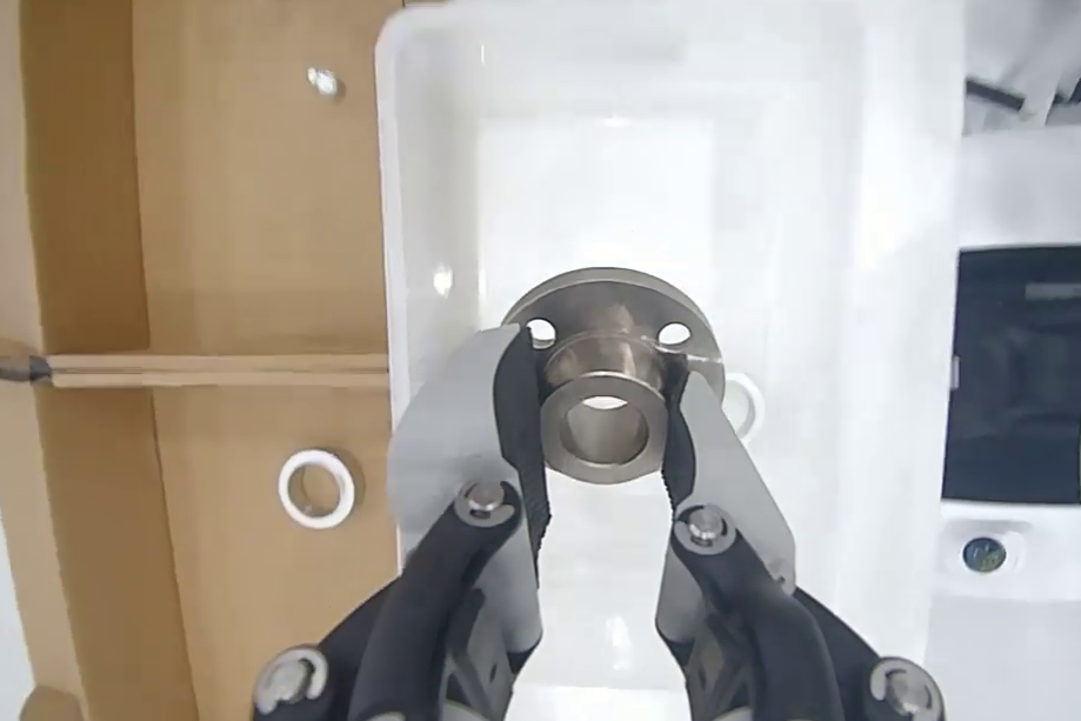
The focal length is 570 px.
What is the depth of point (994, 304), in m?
0.635
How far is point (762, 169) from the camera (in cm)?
31.2
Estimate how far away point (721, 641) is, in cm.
7.9
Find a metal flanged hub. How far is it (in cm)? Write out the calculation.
Pixel: (609, 332)
Edge pixels: (592, 270), (651, 470)
Apparent size = sqrt((651 - 592)^2 + (470 - 270)^2) = 209 px
Actual size ≈ 4.6 cm
Distance from the camera = focal length * actual size / apparent size = 570 * 4.6 / 209 = 12.5 cm
